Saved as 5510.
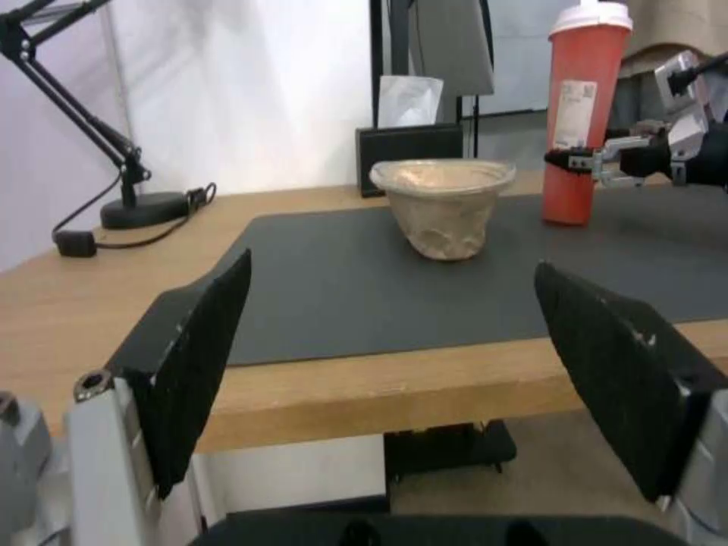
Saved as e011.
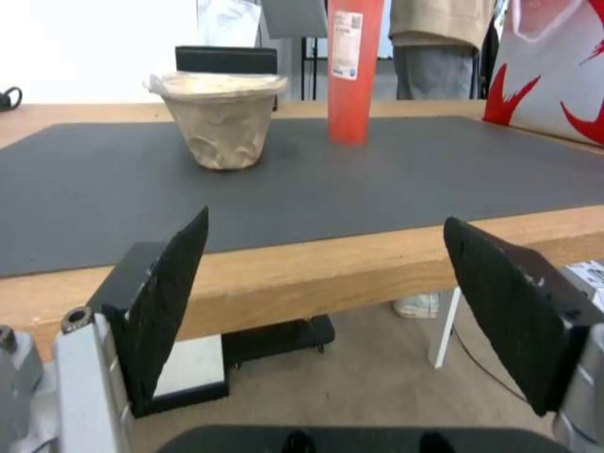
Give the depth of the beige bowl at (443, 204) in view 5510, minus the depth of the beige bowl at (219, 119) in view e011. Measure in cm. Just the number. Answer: 5.9
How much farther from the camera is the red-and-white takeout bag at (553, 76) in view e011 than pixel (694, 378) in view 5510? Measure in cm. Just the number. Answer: 41.7
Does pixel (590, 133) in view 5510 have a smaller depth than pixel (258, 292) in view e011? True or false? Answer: false
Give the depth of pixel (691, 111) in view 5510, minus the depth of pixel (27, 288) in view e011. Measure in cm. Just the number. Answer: 19.9
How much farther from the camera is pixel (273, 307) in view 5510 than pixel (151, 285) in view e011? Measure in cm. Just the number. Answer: 24.9
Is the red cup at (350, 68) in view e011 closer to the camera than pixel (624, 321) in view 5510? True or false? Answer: false
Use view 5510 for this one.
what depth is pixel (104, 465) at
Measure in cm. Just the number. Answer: 6.0
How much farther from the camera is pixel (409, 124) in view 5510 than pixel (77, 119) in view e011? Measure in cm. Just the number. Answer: 20.8
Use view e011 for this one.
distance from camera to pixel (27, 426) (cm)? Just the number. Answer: 6.7
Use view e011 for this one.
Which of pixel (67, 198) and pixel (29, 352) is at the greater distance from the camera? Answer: pixel (67, 198)
